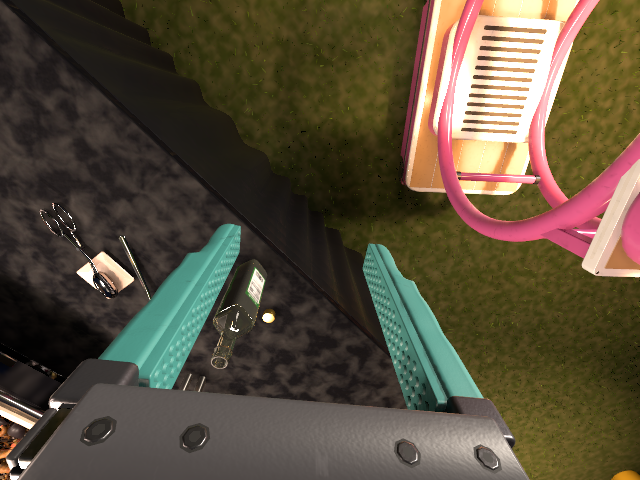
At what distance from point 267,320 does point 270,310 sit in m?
0.026

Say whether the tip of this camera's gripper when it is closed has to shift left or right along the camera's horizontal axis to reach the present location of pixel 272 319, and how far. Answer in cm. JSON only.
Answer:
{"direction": "left", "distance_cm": 11.3}

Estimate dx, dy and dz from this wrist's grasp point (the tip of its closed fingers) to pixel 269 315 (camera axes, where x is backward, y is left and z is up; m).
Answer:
(-0.589, 0.120, -0.188)

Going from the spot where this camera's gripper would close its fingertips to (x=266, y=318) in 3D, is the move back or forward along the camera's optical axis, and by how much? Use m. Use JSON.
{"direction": "forward", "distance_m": 0.593}

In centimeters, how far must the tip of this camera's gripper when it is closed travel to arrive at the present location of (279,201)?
86.8

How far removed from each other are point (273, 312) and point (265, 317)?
0.077 feet

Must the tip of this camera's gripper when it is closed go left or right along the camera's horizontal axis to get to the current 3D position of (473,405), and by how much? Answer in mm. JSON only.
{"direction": "right", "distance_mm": 48}

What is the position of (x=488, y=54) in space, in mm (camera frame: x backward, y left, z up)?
(-984, -560, 616)

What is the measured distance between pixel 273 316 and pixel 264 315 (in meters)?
0.023

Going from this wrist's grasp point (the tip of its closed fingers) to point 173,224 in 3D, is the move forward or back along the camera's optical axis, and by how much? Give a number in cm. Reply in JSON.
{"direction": "forward", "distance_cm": 50.5}

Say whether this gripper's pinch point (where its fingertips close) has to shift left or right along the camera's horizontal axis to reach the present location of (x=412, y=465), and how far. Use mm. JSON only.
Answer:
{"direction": "right", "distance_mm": 25}

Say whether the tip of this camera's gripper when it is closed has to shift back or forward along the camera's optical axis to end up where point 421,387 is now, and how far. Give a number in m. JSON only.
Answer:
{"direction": "back", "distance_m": 0.084}

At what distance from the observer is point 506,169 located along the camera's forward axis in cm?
121.8

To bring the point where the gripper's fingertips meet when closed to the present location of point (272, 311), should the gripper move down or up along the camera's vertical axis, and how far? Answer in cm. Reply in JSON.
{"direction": "down", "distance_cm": 18.0}

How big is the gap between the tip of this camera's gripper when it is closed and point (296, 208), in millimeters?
1049

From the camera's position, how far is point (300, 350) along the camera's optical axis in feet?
2.731

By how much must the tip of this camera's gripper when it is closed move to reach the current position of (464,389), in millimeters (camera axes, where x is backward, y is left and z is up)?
(87, -48, -36)

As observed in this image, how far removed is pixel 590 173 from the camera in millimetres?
1431

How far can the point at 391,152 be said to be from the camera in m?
1.364

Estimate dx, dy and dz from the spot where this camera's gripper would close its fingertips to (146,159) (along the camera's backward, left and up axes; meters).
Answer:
(-0.447, 0.351, 0.171)
